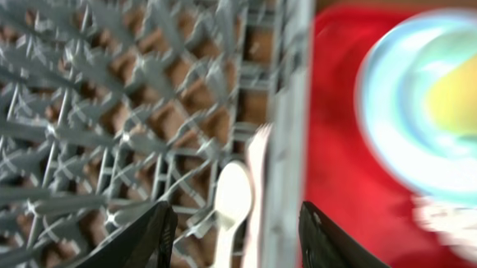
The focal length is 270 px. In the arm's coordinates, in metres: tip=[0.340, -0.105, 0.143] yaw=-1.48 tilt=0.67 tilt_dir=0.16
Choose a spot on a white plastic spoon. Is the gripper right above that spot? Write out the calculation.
White plastic spoon: pixel (233, 197)
Spot straight below the gripper: (243, 194)
Offset right in the image ≈ -0.008 m
Offset up in the image ≈ -0.002 m
Image right, in the arm's axes = (cos(yaw), sin(yaw)) = (cos(-1.48), sin(-1.48)) = (0.091, -0.996)
Image up, in the arm's axes = (-sin(yaw), cos(yaw)) = (0.996, 0.091)
Move = offset right × image right + offset up × image up = -0.008 × (0.091, -0.996) + (-0.002) × (0.996, 0.091) = (-0.003, 0.008) m
Target = tip + move = (0.340, -0.105) + (-0.003, 0.008) = (0.337, -0.097) m
Distance to move = √((-0.003)² + 0.008²) = 0.009 m
Lined up (within 0.02 m)? 0.009 < 0.02, so yes
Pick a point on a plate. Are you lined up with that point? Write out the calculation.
Plate: pixel (438, 164)
Spot straight below the gripper: (243, 194)
Offset right in the image ≈ 0.182 m
Offset up in the image ≈ 0.028 m
Image right, in the arm's axes = (cos(yaw), sin(yaw)) = (cos(-1.48), sin(-1.48)) = (0.091, -0.996)
Image up, in the arm's axes = (-sin(yaw), cos(yaw)) = (0.996, 0.091)
Move = offset right × image right + offset up × image up = 0.182 × (0.091, -0.996) + 0.028 × (0.996, 0.091) = (0.044, -0.179) m
Target = tip + move = (0.340, -0.105) + (0.044, -0.179) = (0.384, -0.284) m
Distance to move = √(0.044² + (-0.179)²) = 0.184 m
Lined up (within 0.02 m)? 0.184 ≥ 0.02, so no
